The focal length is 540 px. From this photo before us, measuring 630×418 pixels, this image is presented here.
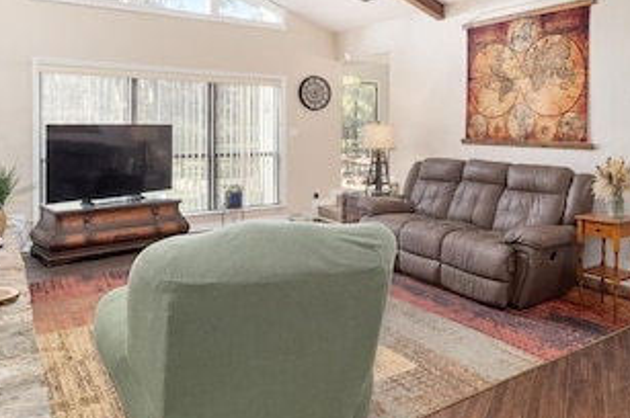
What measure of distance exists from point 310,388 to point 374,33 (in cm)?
579

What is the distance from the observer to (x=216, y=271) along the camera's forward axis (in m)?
1.81

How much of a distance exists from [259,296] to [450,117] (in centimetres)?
457

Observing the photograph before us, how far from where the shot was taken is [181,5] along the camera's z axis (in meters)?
6.83

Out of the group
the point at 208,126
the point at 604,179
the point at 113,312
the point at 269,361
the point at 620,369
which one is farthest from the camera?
the point at 208,126

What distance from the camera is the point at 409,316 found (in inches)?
156

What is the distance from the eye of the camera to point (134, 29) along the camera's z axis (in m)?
6.59

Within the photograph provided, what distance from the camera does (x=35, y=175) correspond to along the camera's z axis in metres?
6.39

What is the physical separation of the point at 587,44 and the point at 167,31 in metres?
4.85

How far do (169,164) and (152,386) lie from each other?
184 inches

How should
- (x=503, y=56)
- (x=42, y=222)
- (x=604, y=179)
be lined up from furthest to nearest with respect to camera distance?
(x=42, y=222) > (x=503, y=56) > (x=604, y=179)

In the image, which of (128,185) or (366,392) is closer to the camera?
(366,392)

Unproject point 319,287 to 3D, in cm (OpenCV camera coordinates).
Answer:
(4, 26, 197)

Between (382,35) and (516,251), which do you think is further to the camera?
(382,35)

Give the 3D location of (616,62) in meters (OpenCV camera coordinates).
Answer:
(2.51, -1.21, 4.00)

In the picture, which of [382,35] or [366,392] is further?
[382,35]

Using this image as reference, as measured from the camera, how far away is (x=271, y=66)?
7.43 meters

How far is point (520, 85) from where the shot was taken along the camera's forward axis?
16.2 ft

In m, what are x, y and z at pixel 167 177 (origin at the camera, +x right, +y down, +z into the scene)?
(-1.54, -0.40, 6.44)

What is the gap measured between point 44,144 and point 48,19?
4.34 ft

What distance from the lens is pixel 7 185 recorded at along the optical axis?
5735 mm

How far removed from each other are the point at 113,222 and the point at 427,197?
10.4ft

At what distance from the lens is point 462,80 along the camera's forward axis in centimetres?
566
